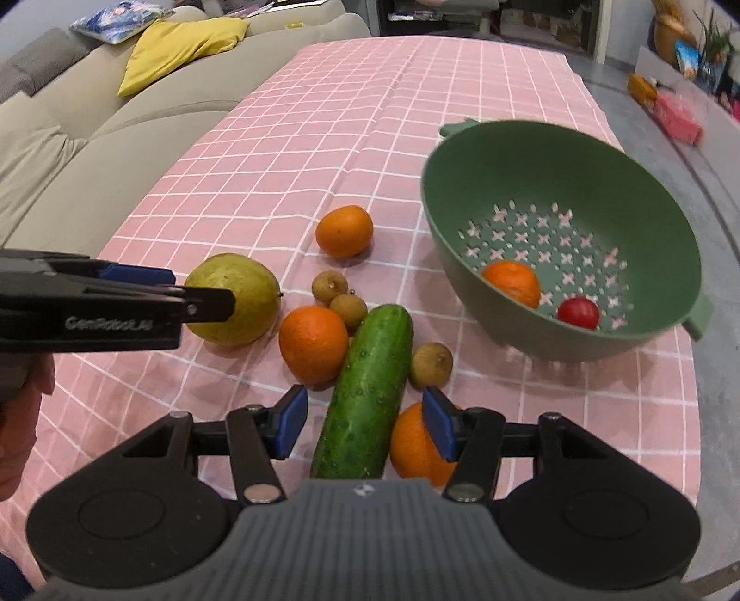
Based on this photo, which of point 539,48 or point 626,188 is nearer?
point 626,188

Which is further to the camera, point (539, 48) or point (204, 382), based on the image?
point (539, 48)

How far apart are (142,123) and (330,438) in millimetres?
833

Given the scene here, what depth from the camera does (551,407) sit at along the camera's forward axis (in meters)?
0.190

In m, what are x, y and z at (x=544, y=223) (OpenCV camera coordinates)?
(0.156, -0.077, 0.269)

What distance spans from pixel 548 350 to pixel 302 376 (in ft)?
0.461

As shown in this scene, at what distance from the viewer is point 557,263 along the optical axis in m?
0.246

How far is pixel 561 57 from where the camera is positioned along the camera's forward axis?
21.90 inches

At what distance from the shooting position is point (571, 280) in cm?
23.7

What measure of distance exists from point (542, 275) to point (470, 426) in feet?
0.629

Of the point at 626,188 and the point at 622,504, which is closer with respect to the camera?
the point at 622,504

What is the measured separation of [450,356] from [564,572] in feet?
0.544

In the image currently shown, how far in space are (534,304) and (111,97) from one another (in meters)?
1.308

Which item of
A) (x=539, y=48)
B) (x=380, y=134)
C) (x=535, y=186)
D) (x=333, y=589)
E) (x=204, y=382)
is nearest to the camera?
(x=333, y=589)

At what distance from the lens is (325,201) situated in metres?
0.313

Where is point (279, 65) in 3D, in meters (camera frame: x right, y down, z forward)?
(-0.211, -0.597, 0.668)

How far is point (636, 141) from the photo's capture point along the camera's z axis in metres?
1.027

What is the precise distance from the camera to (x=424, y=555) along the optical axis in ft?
0.132

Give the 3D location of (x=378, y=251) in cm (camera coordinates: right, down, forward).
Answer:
(1.0, -4.8, 27.4)

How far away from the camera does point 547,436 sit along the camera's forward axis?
75 millimetres

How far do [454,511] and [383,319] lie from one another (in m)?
0.156

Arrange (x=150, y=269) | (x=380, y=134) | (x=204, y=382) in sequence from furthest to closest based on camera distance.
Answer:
(x=380, y=134), (x=204, y=382), (x=150, y=269)

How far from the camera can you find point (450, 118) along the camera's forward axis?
38.3cm
